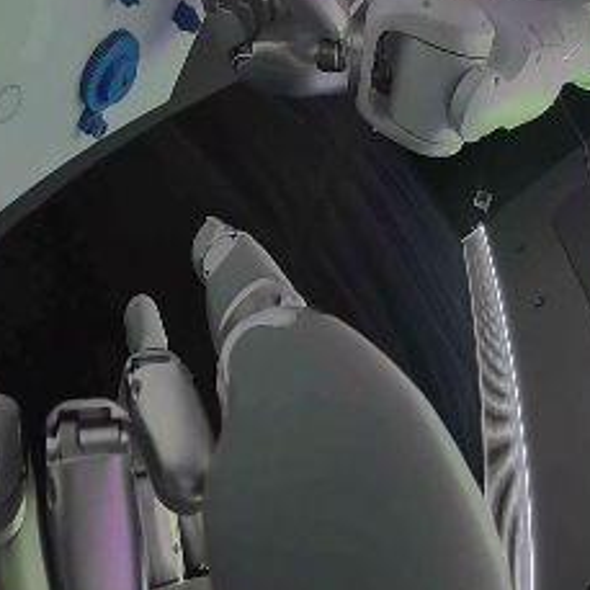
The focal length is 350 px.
depth check: the spot at (431, 289) vs the spot at (153, 91), which is farther Answer: The spot at (431, 289) is deeper.
depth check: the spot at (132, 68) vs the spot at (318, 220), which is farther Answer: The spot at (318, 220) is deeper.
depth check: the spot at (462, 356) vs the spot at (416, 325), which is farther Answer: The spot at (462, 356) is deeper.
